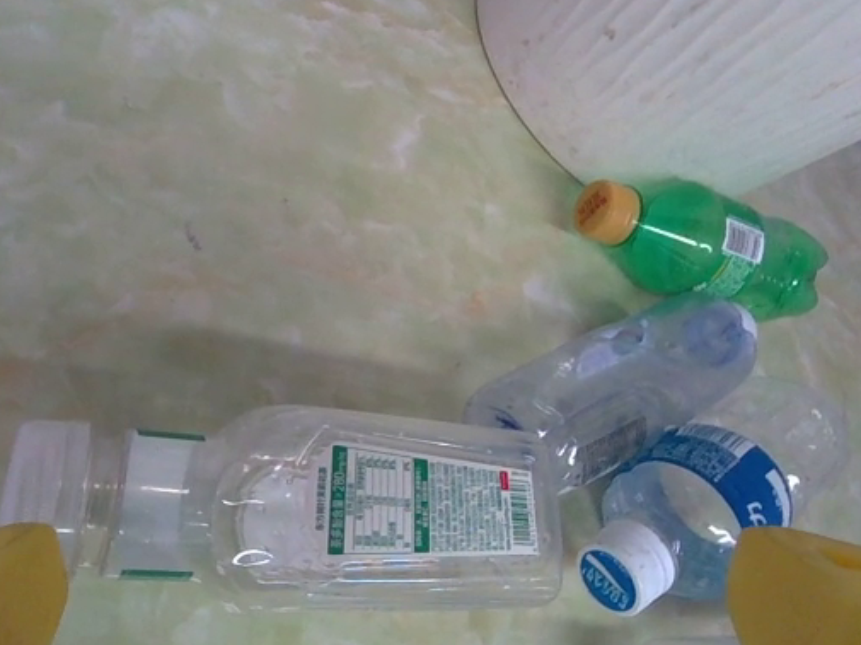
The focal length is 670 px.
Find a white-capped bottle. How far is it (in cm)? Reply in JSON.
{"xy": [730, 471], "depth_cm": 26.7}
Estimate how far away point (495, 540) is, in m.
0.20
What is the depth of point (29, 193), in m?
0.23
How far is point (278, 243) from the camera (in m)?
0.27
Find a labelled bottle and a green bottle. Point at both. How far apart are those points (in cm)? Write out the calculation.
Labelled bottle: at (638, 376), depth: about 27.6 cm
Green bottle: at (677, 236), depth: about 33.4 cm
Offset across the image: about 7.6 cm
Depth offset = 33.4 - 27.6 = 5.8 cm
Distance = sqrt(offset across the image^2 + depth offset^2) = sqrt(7.6^2 + 5.8^2) = 9.6 cm
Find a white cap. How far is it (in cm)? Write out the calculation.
Position in the image: (628, 569)
Edge pixels: (596, 597), (657, 536)
Size in pixels = sqrt((657 - 596)^2 + (597 - 536)^2) = 86 px
True size: about 3.3 cm
Depth = focal length * true size / size in pixels = 670 * 3.3 / 86 = 25.7 cm
